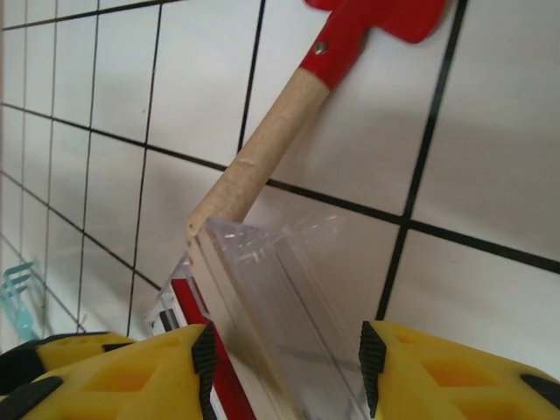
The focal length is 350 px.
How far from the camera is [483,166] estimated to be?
0.393 feet

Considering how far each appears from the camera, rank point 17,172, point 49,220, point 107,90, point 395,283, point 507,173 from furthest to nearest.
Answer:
1. point 17,172
2. point 49,220
3. point 107,90
4. point 395,283
5. point 507,173

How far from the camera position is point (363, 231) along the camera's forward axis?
5.91 inches

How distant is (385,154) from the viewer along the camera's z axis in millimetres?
142

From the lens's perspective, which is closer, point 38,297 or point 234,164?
point 234,164

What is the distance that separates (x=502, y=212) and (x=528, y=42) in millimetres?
55

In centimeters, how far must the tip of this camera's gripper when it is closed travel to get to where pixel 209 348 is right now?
2.2

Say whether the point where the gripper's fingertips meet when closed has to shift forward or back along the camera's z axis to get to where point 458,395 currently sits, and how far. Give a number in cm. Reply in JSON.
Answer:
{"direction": "back", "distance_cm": 3.5}

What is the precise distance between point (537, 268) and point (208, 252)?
0.11m

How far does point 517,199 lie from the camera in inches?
4.49

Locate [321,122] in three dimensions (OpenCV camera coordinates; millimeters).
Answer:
(19, -42, 160)

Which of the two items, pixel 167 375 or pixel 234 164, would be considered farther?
pixel 234 164

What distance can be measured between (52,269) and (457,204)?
433 millimetres

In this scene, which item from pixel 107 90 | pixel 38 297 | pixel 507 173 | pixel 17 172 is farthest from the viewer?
pixel 17 172

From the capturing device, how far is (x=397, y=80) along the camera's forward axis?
137 millimetres

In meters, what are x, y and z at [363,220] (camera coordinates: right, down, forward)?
(0.036, 0.003, 0.150)

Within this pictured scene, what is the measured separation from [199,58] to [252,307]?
169 mm

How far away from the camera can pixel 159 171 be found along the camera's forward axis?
248 mm

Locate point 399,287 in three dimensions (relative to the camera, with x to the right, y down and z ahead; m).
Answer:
(0.049, 0.030, 0.141)

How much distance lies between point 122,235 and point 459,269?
0.26m

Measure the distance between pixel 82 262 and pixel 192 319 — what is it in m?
0.27

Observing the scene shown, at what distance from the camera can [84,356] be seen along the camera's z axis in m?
0.20

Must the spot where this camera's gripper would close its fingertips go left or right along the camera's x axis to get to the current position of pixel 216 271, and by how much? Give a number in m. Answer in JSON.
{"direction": "left", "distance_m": 0.022}

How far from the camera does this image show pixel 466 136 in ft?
0.40

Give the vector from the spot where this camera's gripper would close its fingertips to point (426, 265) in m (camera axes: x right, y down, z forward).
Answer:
(0.055, -0.014, 0.041)

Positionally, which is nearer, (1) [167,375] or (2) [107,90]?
(1) [167,375]

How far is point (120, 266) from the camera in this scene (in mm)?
293
